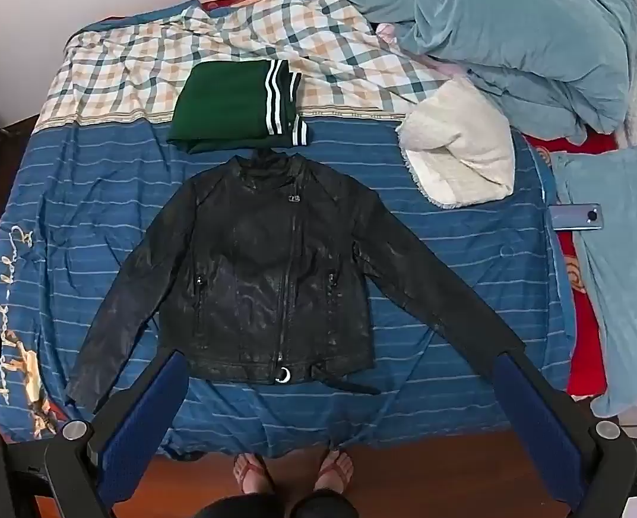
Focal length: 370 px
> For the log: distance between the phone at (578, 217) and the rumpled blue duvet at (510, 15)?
20.4 inches
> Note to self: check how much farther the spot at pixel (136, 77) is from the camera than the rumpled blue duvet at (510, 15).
The spot at pixel (136, 77) sits 12.0 inches further back.
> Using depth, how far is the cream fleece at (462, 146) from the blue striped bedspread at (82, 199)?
Around 36.4 inches.
